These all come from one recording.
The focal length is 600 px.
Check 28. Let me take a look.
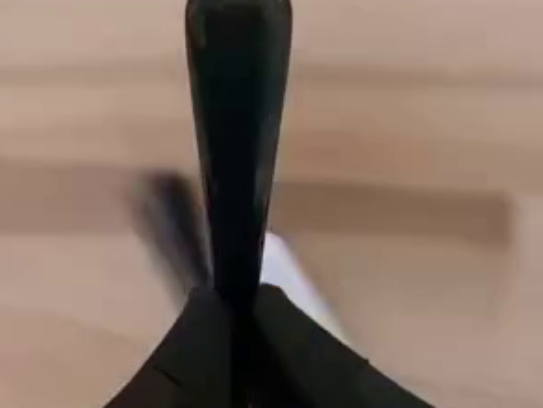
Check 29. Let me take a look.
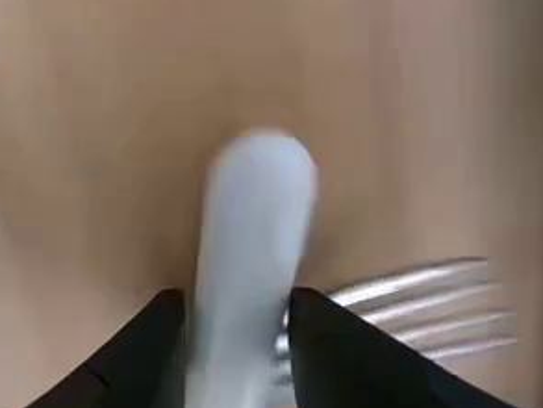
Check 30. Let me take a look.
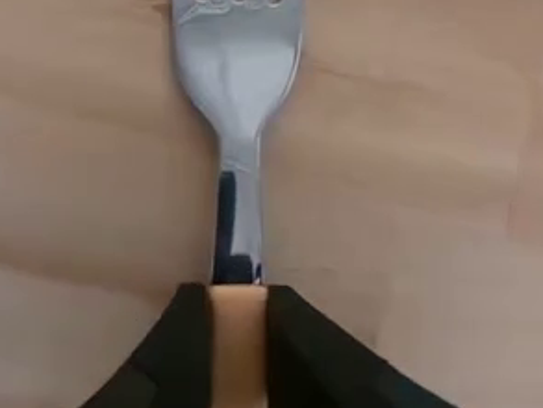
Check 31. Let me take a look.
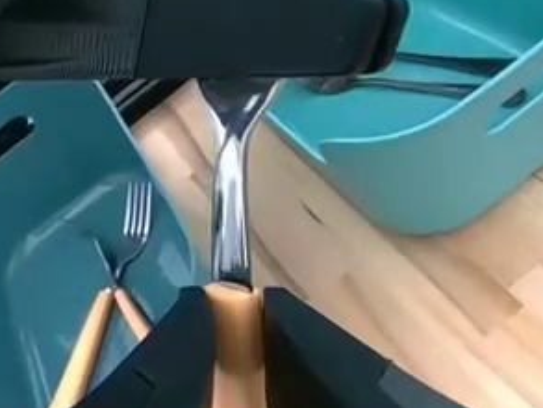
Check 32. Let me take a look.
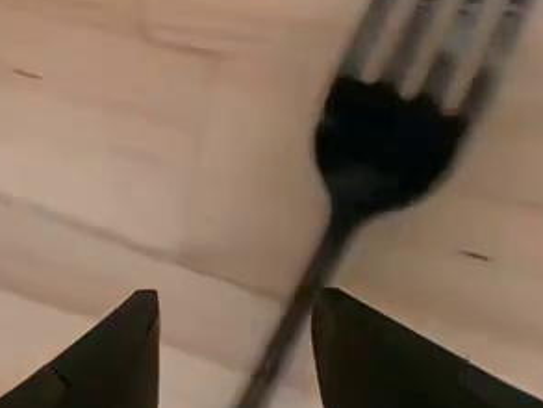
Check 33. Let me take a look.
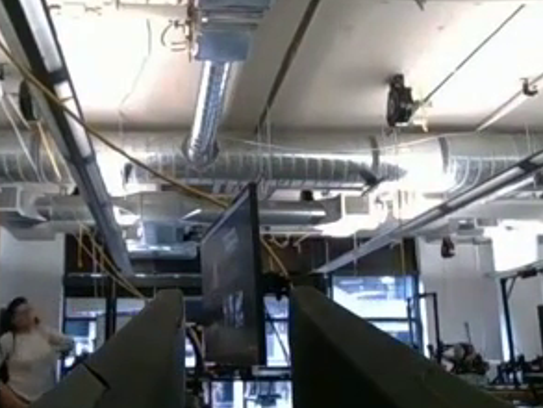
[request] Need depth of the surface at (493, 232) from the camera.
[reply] About 577.6 cm
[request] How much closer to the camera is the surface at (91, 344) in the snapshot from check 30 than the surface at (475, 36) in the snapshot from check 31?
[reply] 34.3 cm
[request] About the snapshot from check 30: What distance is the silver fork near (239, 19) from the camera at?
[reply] About 10.4 cm
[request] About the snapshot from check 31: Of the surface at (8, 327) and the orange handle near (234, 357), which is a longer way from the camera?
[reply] The surface at (8, 327)
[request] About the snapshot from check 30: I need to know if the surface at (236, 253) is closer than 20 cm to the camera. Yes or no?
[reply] Yes
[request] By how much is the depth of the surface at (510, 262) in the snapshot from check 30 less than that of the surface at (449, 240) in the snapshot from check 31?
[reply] 24.4 cm
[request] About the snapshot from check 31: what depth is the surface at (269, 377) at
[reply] About 9.8 cm
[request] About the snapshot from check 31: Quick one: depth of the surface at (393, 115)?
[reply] About 43.5 cm
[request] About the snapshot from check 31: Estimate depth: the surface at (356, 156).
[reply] About 29.4 cm
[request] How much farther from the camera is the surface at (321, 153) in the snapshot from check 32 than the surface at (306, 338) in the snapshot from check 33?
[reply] 3.4 cm
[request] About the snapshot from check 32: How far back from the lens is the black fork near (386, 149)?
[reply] About 12.5 cm
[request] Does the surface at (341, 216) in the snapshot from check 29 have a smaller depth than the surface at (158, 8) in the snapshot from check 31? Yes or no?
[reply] No
